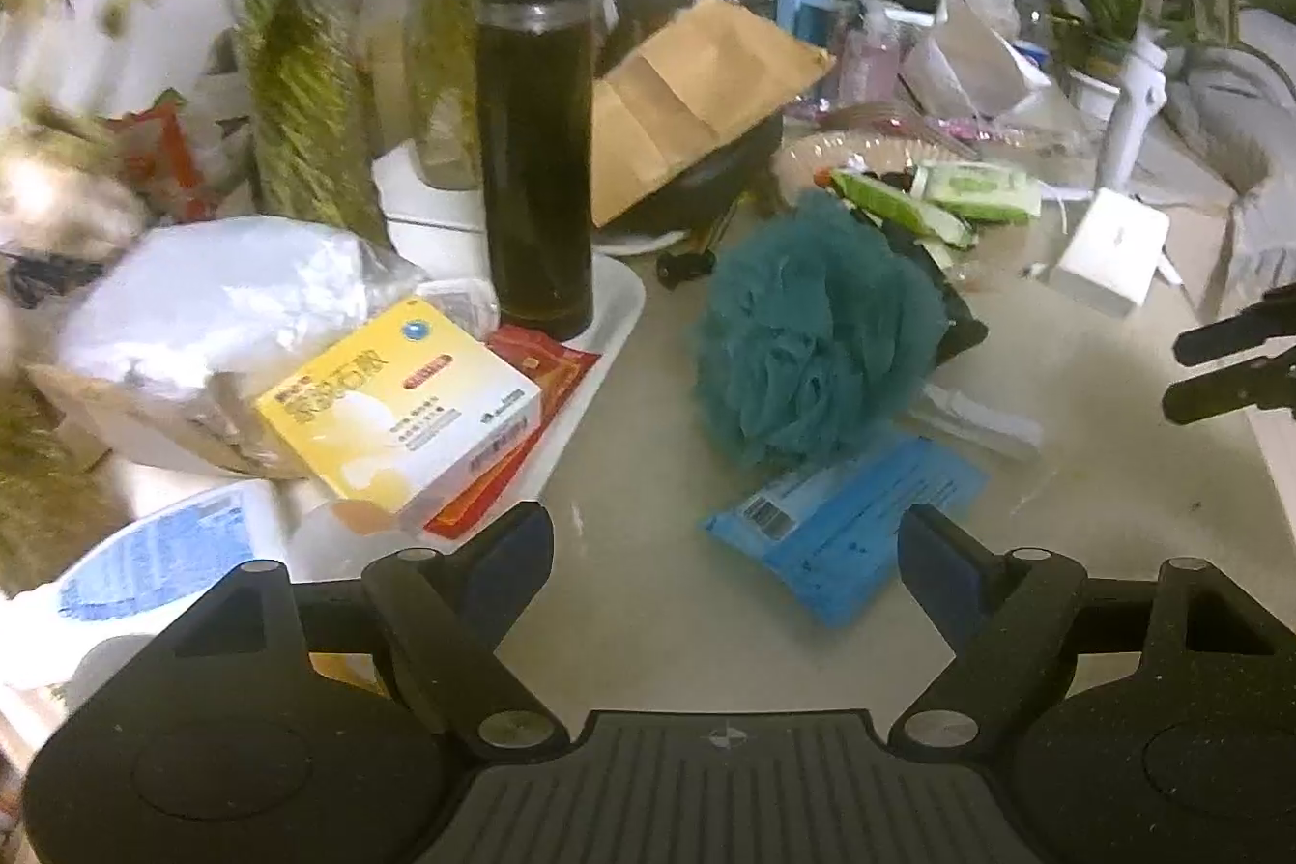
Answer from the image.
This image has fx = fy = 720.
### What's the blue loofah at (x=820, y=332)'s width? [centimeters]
Something like 11.6 centimeters.

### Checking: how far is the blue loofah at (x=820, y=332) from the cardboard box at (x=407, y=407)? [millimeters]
Close to 192 millimeters.

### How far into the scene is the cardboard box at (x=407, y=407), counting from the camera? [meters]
I'd estimate 0.312 meters.

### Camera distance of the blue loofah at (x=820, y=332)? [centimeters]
Close to 30.2 centimeters.

